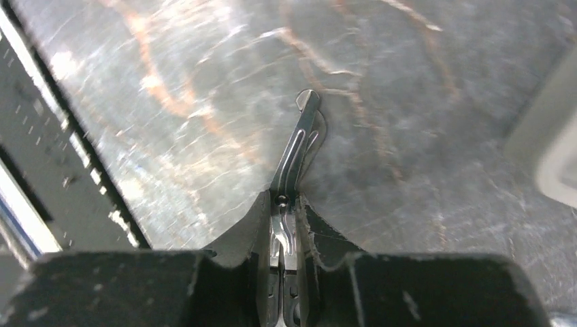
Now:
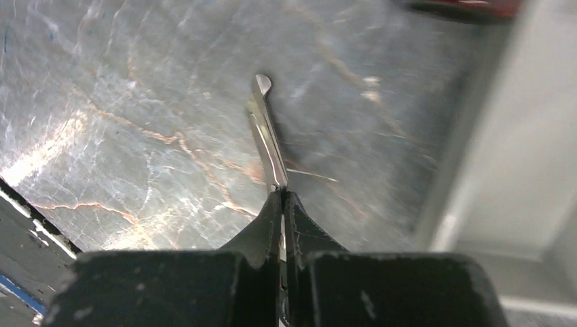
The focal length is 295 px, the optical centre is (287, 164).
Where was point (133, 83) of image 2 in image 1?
out of view
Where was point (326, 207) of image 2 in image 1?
[411, 69]
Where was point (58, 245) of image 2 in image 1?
[14, 45]
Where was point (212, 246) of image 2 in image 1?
[238, 97]
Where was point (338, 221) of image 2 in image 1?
[418, 96]
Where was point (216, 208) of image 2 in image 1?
[263, 35]
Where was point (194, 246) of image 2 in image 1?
[213, 92]
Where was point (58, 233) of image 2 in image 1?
[20, 26]
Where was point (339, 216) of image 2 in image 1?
[422, 88]
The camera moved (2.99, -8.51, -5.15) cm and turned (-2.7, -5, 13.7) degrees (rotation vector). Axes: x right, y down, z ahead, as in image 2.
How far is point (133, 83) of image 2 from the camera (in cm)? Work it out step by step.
Match in image 1: out of view, so can't triangulate
Depth ≈ 14.9 cm
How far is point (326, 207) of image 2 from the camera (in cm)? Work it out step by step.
Match in image 1: (411, 69)
Lens distortion: small
Corrected for the turn = (411, 69) rotated by (2.7, 5, -13.7) degrees = (415, 18)
Shift in y = 18 − 207 = -189 px
Pixels from centre = 18 − 164 = -146 px
Depth = (focal length × move down − pixels from centre × move ahead) ÷ shift = (295 × (-8.51) − (-146) × (-5.15)) ÷ (-189) = (-2510.45 − 751.9) ÷ (-189) = -3262.35 ÷ (-189) = 17.3 cm
